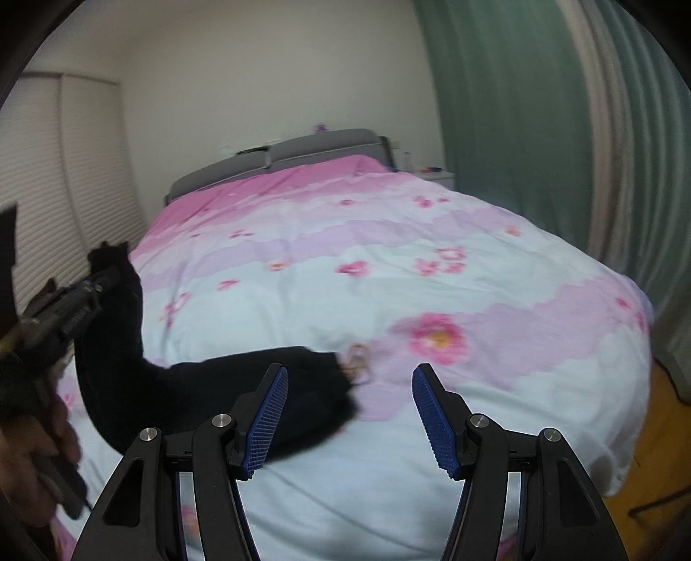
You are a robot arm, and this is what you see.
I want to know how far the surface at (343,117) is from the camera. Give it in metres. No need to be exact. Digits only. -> 1.93
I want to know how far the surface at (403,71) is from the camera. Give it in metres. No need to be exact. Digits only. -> 1.71
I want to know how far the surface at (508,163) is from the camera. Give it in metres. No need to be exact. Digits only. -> 1.35
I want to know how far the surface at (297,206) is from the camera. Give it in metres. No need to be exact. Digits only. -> 0.95
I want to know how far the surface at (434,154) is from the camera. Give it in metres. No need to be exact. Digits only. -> 2.17
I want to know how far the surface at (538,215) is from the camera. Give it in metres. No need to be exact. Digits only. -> 1.27
